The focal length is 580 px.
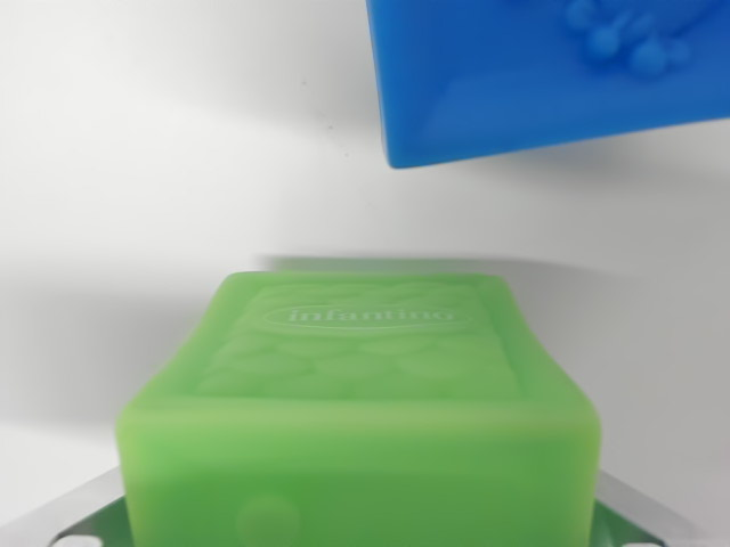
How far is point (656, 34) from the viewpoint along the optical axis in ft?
0.209

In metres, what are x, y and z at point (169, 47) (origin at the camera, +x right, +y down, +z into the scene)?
(-0.038, -0.043, 0.110)

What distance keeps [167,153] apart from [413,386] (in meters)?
0.073

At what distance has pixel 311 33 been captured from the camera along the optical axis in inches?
4.30

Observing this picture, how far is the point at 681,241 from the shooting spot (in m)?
0.120

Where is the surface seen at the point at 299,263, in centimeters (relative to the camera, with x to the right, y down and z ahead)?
(-1.6, -0.2, 12.2)

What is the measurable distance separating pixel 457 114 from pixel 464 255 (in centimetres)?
5.8

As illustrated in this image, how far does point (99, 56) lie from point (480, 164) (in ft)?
0.250

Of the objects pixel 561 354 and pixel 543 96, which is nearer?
pixel 543 96

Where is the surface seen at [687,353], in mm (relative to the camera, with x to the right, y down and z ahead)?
(69, 17, 127)

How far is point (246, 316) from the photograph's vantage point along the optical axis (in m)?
0.095

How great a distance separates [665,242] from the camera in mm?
120

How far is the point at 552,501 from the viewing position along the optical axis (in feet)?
0.237

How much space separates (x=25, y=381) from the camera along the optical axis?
13.0cm

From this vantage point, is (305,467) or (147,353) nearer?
(305,467)

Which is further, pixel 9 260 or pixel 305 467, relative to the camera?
pixel 9 260

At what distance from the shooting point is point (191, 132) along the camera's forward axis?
0.114 metres

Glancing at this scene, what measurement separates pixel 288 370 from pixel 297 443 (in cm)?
1.2

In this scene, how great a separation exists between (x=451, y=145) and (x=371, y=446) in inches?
1.44

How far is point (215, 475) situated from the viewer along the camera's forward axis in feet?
0.233
